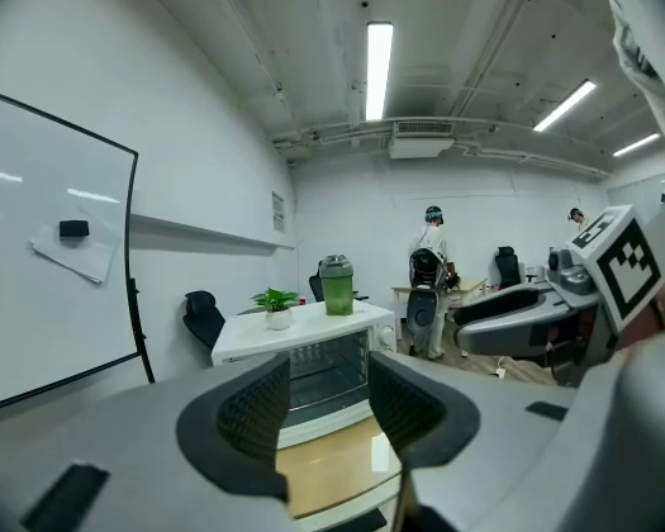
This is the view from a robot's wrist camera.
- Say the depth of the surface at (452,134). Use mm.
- Approx. 2362 millimetres
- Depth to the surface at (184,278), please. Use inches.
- Approx. 46.2 inches
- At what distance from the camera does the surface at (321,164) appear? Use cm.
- Approx. 334.1 centimetres
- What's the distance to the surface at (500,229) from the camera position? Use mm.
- Approx. 2930 millimetres
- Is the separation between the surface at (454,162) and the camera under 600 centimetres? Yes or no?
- Yes
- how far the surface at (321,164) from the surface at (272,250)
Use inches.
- Approx. 76.2 inches
